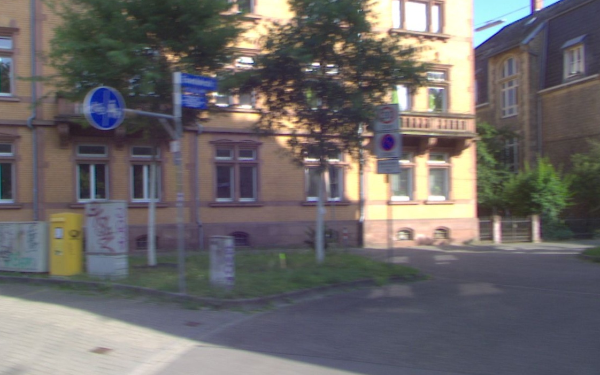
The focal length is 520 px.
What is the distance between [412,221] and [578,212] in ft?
42.2

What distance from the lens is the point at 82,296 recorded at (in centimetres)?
838

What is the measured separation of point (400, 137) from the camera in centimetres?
1233

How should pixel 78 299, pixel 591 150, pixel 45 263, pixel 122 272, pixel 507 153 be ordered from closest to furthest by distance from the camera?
pixel 78 299 < pixel 122 272 < pixel 45 263 < pixel 591 150 < pixel 507 153

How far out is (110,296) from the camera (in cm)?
834

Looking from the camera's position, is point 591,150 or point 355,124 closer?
point 355,124

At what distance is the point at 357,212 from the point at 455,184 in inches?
208

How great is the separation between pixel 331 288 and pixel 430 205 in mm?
15899

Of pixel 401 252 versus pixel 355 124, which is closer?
pixel 355 124

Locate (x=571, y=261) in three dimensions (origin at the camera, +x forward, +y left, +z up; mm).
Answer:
(17314, -8521, -2281)

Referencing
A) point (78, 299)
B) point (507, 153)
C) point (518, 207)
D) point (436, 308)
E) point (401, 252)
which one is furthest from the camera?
point (507, 153)

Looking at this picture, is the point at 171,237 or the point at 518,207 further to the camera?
the point at 518,207

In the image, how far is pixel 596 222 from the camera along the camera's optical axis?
3021cm

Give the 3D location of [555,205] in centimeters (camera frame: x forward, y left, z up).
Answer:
(2739, -1266, -92)

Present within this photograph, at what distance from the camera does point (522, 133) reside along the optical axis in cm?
3425

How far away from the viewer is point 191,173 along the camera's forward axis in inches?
801

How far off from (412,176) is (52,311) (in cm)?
1953

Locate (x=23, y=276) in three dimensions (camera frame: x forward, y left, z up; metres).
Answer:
(10.00, 5.54, -1.72)

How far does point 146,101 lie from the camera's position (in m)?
10.2

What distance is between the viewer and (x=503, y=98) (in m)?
36.4

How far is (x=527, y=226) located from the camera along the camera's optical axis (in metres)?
28.2

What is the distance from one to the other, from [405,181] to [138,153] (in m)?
12.3

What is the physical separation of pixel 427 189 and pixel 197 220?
1074 centimetres
